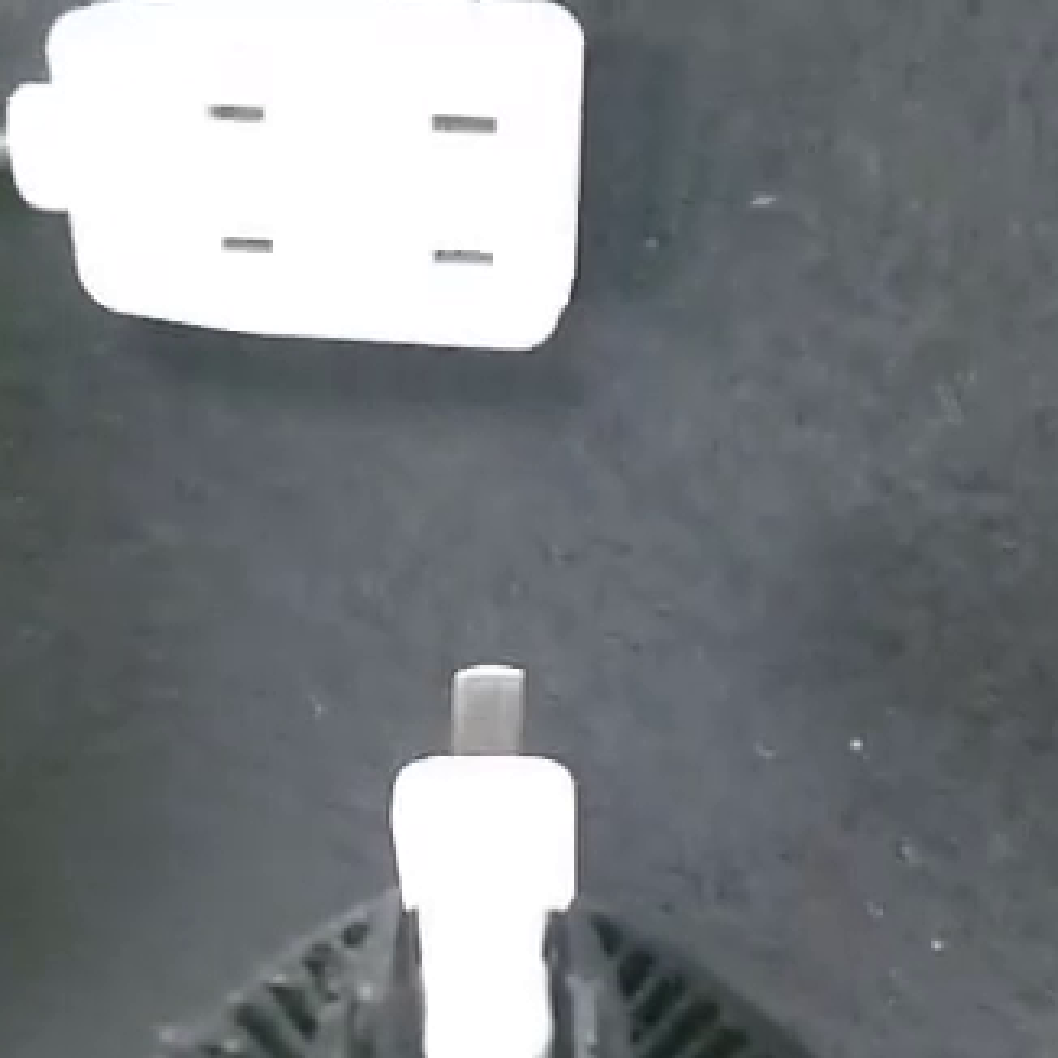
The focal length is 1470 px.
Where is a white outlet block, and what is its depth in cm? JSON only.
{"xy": [309, 206], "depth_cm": 13.7}
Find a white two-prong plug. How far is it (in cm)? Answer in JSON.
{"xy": [478, 858], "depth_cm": 12.5}
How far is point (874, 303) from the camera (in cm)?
15.9
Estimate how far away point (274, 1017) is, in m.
0.11
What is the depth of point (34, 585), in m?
0.18
